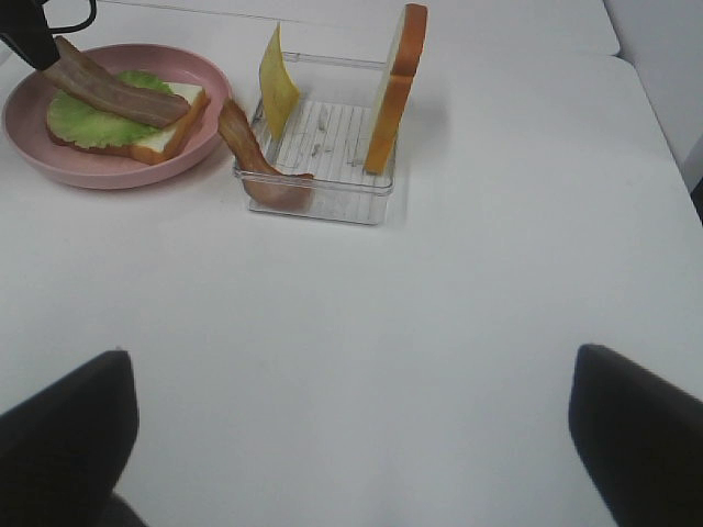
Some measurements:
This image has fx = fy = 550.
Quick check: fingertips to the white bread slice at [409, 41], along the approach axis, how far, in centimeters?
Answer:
The forward offset of the white bread slice at [409, 41] from the gripper's fingertips along the approach axis is 34.5 cm.
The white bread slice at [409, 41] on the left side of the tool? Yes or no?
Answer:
No.
